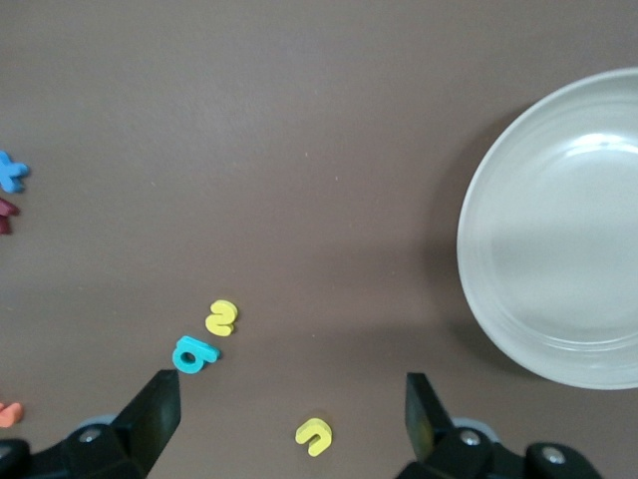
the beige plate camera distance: 25.7 centimeters
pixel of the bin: not in frame
